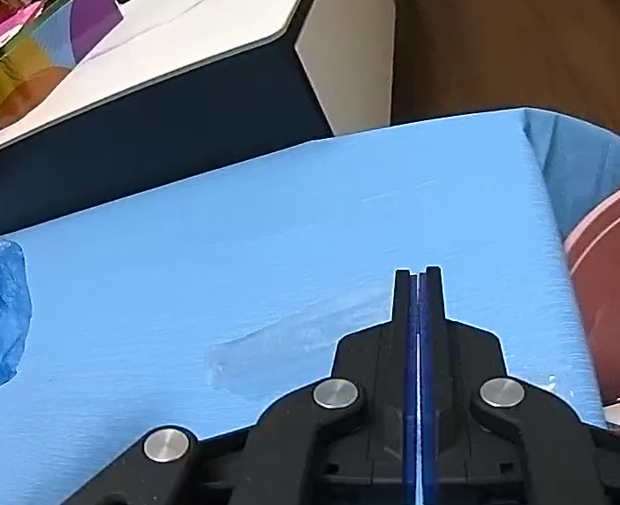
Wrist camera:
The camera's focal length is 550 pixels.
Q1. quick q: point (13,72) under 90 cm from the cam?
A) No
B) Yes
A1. B

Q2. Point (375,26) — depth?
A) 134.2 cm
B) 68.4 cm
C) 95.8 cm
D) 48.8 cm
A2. B

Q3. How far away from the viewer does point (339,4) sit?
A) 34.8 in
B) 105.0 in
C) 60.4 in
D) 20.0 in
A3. D

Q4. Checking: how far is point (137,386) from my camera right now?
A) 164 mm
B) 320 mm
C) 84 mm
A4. B

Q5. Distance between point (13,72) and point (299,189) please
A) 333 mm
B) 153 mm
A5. A

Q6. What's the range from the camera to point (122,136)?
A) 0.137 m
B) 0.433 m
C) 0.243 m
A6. B

